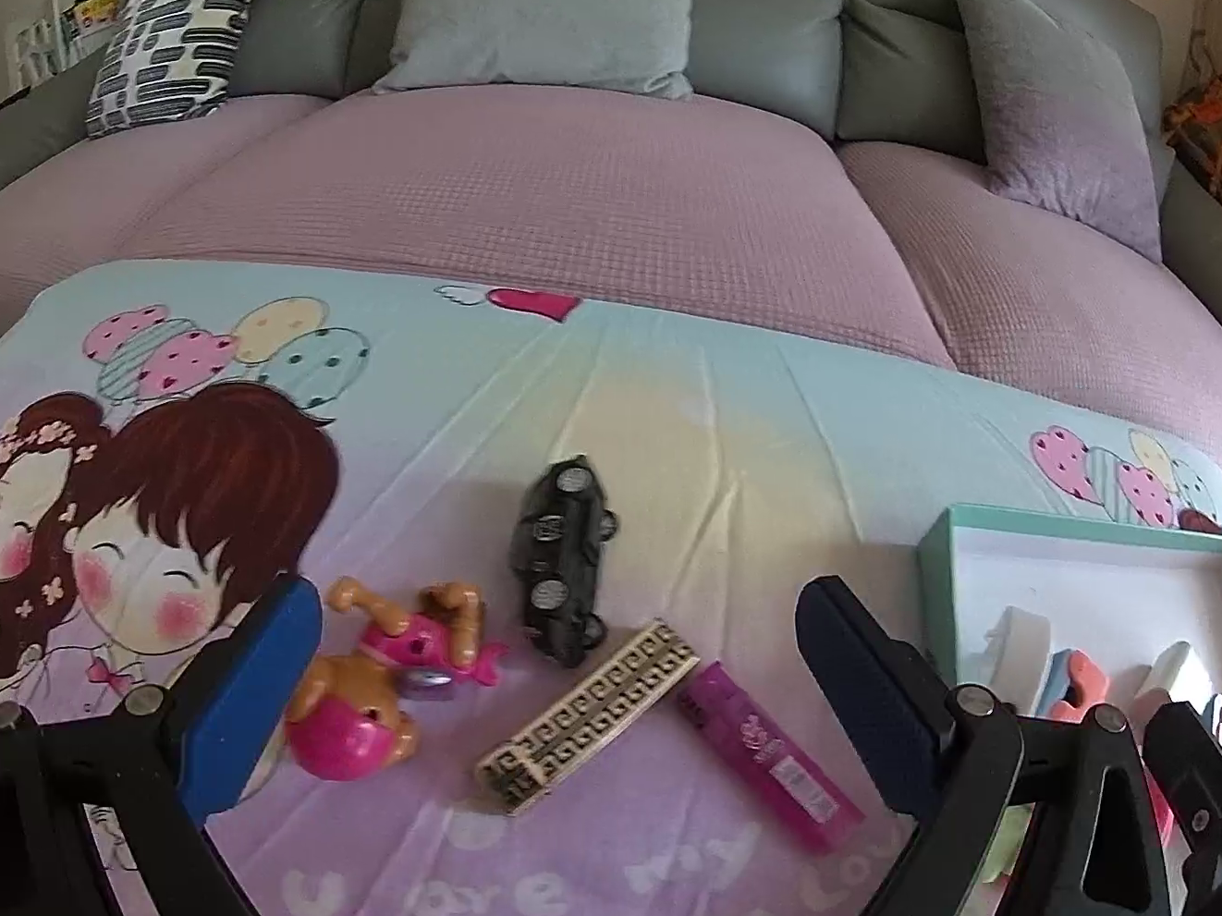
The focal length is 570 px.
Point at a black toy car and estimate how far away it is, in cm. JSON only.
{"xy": [563, 560], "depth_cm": 17.9}
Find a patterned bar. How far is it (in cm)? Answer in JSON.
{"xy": [591, 713], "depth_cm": 16.0}
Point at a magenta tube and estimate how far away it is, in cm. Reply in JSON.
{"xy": [771, 759], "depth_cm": 14.8}
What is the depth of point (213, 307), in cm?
31.6
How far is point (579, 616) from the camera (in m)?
0.180
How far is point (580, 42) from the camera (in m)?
0.585
